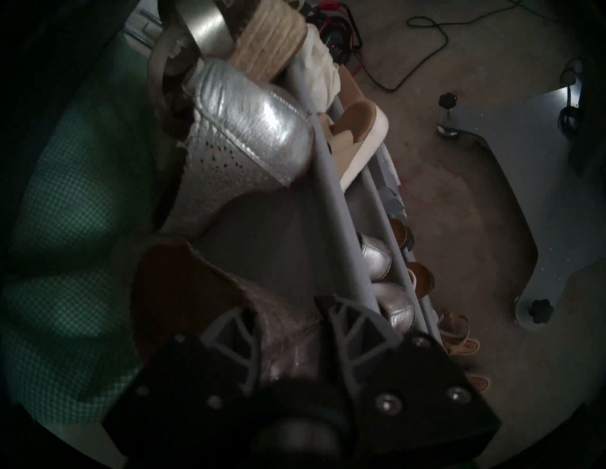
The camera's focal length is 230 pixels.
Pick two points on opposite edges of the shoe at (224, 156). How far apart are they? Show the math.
Actual span: about 6.6 cm
Edge pixels: (184, 144), (295, 179)
Span in pixels = sqrt((295 - 184)^2 + (179 - 144)^2) = 116 px
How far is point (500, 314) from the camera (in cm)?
56.6
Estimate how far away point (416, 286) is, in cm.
33.8
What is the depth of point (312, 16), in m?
0.995
